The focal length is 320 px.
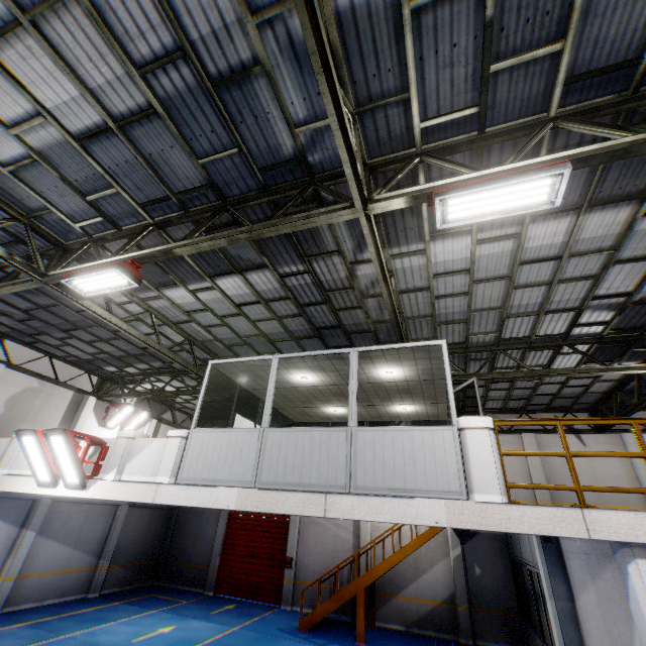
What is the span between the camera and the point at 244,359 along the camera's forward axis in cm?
834

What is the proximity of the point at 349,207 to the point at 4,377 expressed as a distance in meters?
15.4

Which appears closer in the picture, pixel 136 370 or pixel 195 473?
pixel 195 473

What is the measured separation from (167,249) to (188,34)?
3419 millimetres

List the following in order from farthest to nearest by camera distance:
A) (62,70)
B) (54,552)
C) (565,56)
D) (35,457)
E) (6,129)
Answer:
(54,552) > (35,457) > (6,129) > (62,70) > (565,56)

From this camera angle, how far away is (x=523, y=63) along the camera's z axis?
4.33m

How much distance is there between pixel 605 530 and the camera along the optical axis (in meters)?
4.60

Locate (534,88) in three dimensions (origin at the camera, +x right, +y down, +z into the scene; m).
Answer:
(2.99, -3.32, 4.57)

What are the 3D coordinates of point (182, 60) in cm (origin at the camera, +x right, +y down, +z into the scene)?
(-199, -372, 457)

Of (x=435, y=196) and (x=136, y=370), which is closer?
(x=435, y=196)

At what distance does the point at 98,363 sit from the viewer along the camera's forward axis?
15.1m

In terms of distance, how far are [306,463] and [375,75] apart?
6.69m

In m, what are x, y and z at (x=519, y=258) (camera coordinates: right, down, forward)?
(4.44, -1.45, 7.31)

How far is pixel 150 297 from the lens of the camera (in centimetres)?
984

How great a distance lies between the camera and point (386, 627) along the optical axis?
1377 cm

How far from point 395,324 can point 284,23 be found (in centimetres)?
593

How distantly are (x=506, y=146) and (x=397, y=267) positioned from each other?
3.30 meters

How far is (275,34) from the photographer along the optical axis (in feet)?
14.0

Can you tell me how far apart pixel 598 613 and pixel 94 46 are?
12.2 metres

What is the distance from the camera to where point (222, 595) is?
16.8m

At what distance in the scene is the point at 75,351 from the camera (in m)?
14.0

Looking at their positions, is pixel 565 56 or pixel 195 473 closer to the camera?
pixel 565 56

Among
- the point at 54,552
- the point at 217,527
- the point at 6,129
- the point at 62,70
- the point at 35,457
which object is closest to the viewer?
the point at 62,70
